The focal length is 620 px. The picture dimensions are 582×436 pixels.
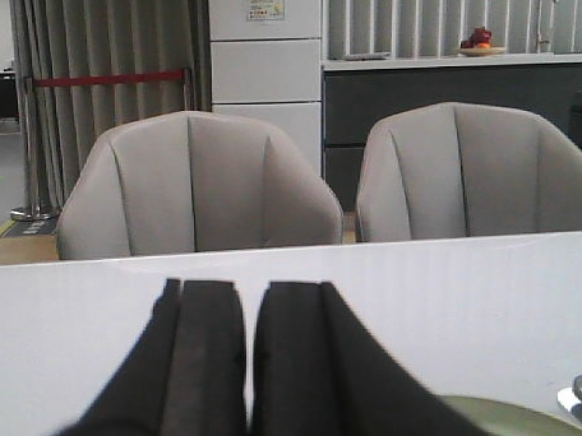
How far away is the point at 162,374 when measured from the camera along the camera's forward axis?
84 mm

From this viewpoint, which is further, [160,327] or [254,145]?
[254,145]

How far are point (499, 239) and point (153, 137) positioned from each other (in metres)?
0.622

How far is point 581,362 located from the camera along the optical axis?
58.7 centimetres

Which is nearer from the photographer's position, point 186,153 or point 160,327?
point 160,327

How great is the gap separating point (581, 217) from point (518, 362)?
683 mm

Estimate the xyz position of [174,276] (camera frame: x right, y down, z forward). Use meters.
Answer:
(-0.149, 0.074, 0.797)

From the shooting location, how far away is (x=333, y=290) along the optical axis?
0.109 metres

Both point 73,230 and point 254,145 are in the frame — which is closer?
point 73,230

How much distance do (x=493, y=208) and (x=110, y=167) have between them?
0.734 m

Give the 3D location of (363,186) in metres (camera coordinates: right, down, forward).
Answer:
(0.133, -0.058, 1.164)

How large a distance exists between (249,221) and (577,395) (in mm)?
758

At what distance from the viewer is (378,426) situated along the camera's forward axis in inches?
2.85

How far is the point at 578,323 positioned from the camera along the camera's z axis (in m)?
0.667

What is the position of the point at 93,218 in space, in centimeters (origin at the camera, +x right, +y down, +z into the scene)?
(-33.3, 0.1, 104.2)

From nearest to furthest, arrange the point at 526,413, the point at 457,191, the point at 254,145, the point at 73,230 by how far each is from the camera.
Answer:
the point at 526,413 → the point at 73,230 → the point at 254,145 → the point at 457,191

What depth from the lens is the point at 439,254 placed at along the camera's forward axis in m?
0.877

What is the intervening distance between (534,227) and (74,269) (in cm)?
85.7

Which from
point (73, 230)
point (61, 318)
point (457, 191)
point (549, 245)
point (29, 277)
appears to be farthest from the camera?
point (457, 191)

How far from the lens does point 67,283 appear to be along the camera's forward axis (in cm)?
77.0

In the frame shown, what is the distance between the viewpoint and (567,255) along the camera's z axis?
86.5cm

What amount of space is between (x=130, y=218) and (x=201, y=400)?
1070 mm

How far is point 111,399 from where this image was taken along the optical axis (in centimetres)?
7.9
